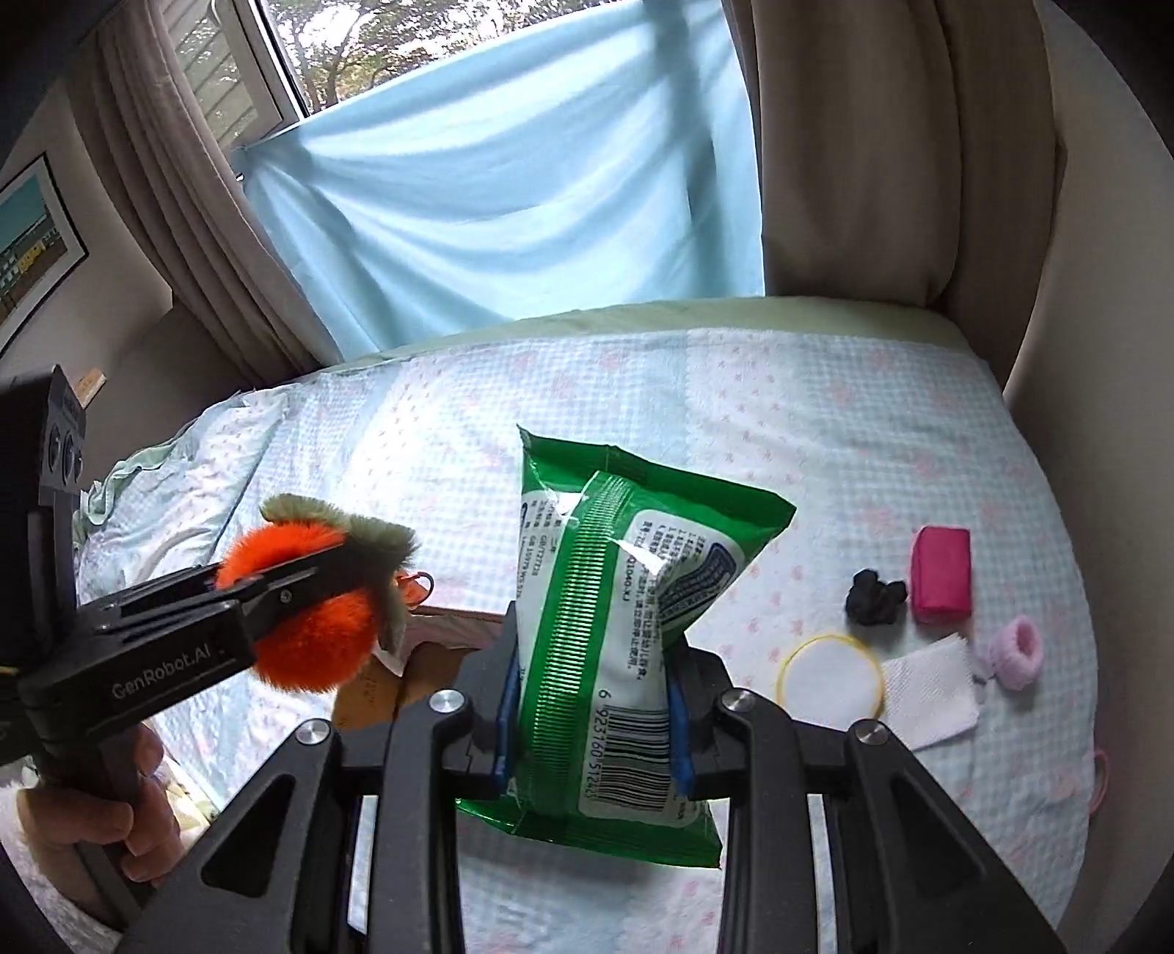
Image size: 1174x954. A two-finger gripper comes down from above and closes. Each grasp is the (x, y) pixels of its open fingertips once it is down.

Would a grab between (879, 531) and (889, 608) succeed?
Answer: No

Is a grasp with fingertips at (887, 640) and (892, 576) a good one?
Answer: Yes

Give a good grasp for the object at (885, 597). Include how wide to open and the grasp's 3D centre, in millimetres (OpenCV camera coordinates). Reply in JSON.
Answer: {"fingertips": [[841, 589], [902, 615]], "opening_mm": 75, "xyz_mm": [289, 101, 384]}

